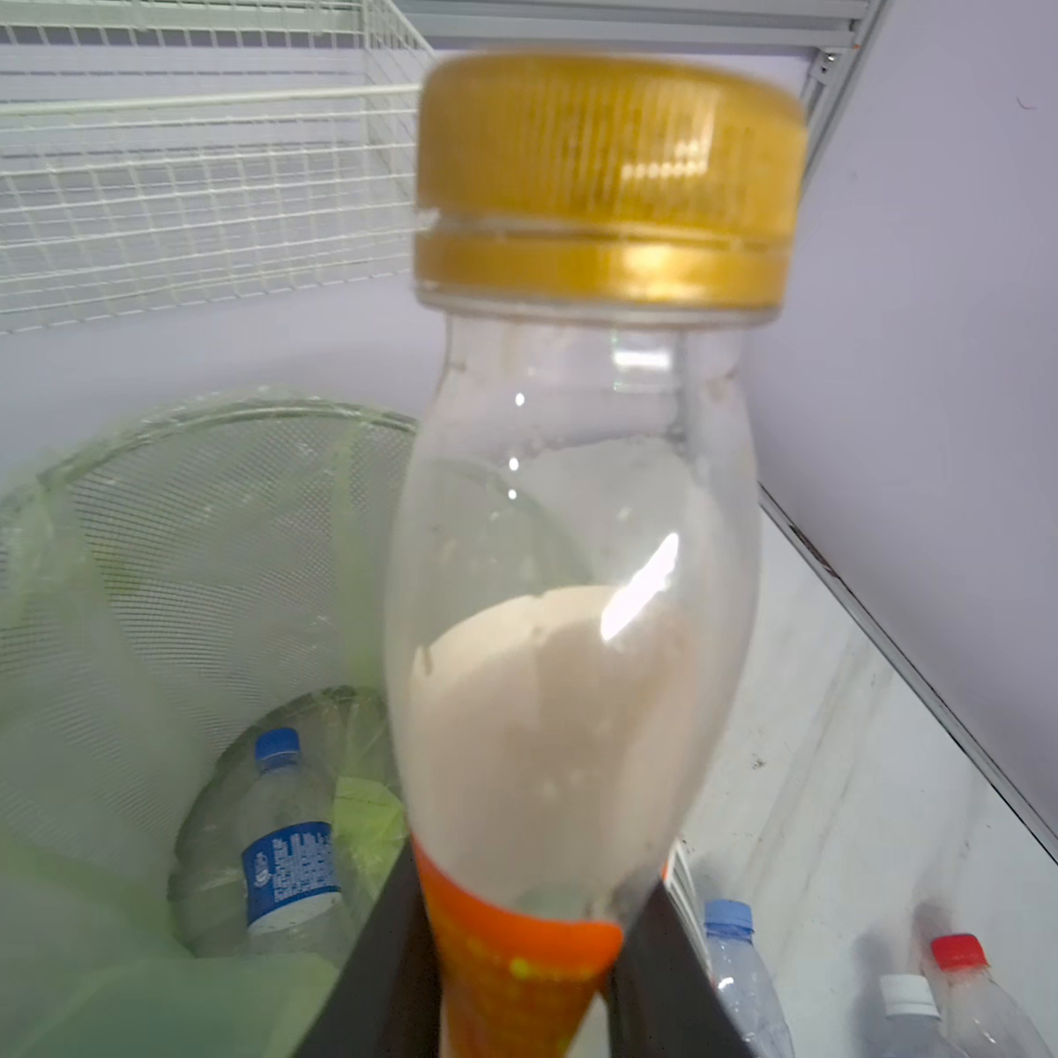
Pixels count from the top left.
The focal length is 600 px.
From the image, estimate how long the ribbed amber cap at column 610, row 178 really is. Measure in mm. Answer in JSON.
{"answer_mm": 36}
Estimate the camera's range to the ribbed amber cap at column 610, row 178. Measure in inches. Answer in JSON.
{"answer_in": 2.0}
